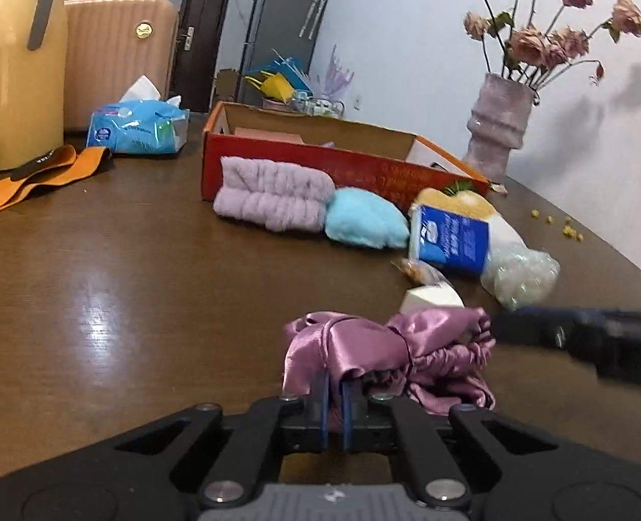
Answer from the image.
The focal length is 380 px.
How far away from the viewer does the spot at pixel x=275, y=64 sit?
Estimated at 257 cm.
How far away from the viewer does the spot at pixel x=421, y=124 sit?
Estimated at 142 cm.
How far away from the viewer does the spot at pixel x=262, y=52 sit?
Estimated at 274 cm.
How far away from the viewer does the spot at pixel x=227, y=32 sit?
Estimated at 392 cm.
